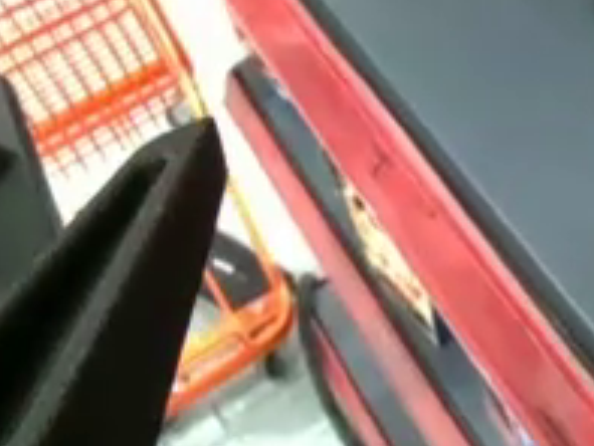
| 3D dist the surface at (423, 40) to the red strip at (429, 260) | 3.8 inches |
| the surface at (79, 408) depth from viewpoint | 3.6 inches |
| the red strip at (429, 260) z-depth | 14.5 inches |
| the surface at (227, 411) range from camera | 58.0 inches |
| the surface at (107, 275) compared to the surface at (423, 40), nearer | the surface at (107, 275) |
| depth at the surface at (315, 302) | 53.4 inches |
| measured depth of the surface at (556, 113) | 14.2 inches |
